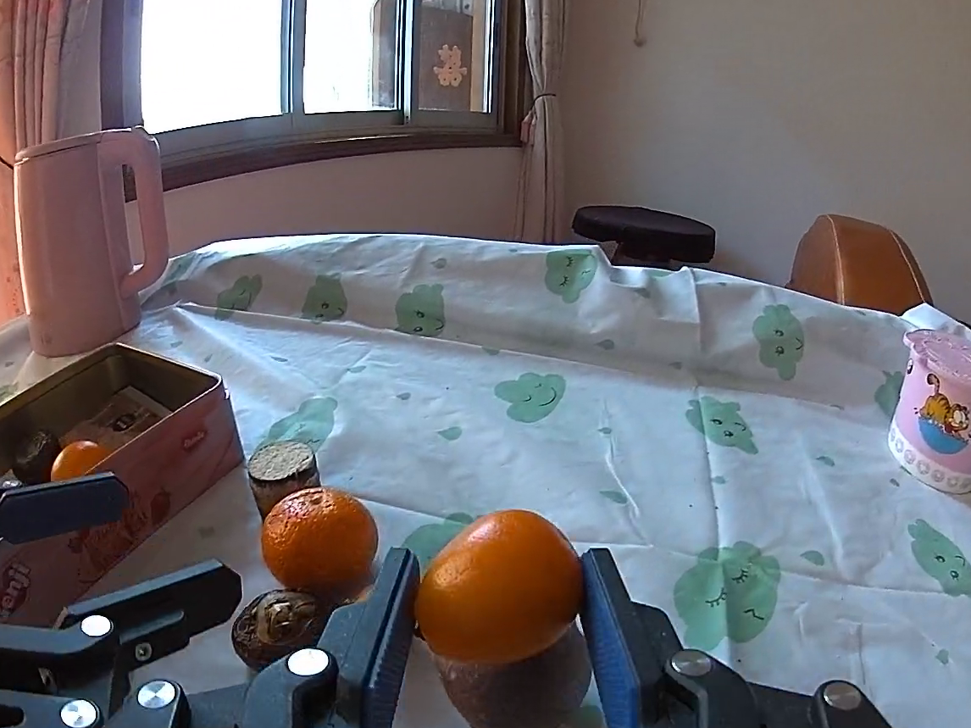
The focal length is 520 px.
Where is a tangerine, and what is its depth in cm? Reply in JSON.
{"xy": [499, 591], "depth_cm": 10.3}
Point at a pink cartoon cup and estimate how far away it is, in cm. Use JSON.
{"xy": [937, 415], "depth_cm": 24.4}
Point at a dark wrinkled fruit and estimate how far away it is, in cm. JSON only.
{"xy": [283, 622], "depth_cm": 15.4}
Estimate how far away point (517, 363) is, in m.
0.38
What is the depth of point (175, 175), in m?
1.00
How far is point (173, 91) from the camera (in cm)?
94.5
